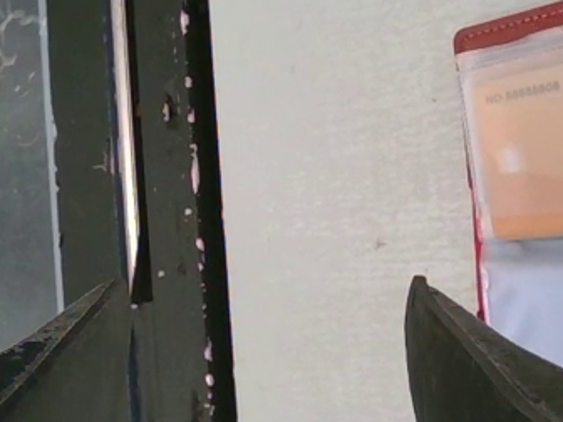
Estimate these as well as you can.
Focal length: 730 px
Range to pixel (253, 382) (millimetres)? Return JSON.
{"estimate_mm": 338}
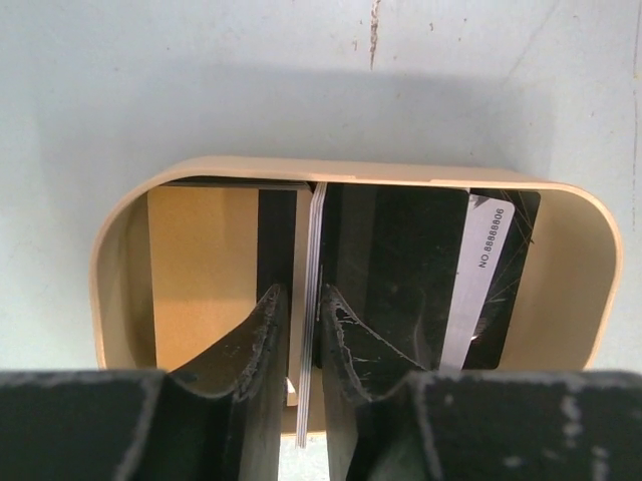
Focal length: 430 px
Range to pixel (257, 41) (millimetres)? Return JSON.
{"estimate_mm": 159}
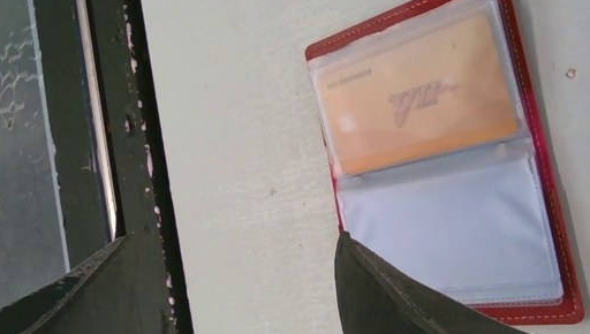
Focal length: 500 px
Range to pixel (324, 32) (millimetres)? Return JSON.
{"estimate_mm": 285}
